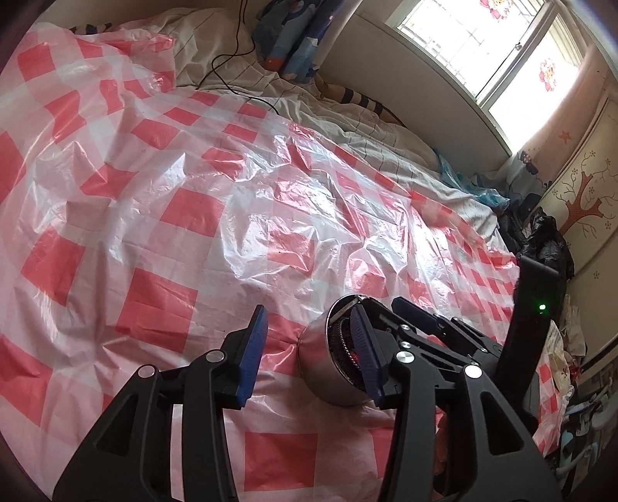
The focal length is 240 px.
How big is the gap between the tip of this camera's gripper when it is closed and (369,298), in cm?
8.7

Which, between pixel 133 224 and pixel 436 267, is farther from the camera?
pixel 436 267

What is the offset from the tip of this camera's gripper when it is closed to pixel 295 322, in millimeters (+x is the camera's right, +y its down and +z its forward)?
(-10, 30, 83)

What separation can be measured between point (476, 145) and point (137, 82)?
137.8cm

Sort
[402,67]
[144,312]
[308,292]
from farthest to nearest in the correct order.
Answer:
[402,67] > [308,292] > [144,312]

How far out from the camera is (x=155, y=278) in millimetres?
158

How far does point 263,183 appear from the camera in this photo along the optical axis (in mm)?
315

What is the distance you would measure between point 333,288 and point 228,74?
591 mm

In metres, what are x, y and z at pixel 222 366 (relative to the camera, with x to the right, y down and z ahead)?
(-0.030, 0.041, 0.074)

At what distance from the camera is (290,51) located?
1.740ft

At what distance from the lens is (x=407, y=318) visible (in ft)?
0.70

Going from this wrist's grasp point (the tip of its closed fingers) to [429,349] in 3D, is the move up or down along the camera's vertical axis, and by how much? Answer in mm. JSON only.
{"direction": "down", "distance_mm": 30}

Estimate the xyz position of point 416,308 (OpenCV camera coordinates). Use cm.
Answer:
(10.6, 5.5, 20.8)

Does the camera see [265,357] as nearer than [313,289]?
Yes

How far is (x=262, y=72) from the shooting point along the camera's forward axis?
0.52 meters

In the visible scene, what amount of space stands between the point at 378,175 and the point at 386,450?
53.3 cm

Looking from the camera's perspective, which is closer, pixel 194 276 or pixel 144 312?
pixel 144 312

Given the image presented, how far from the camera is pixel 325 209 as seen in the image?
35.1 centimetres

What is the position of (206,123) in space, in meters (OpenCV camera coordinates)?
(-0.170, -0.215, 0.333)

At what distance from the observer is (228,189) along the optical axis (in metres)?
0.26

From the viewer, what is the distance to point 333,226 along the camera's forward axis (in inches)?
13.23

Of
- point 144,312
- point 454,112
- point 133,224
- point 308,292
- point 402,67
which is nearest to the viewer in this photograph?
point 144,312

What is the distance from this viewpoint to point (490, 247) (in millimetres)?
654

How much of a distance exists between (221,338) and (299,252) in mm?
131

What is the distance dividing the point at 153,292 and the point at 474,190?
4.276 ft

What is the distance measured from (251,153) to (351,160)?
256mm

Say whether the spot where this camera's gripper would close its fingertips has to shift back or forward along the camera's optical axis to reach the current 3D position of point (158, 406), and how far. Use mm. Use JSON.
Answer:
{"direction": "back", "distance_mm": 75}
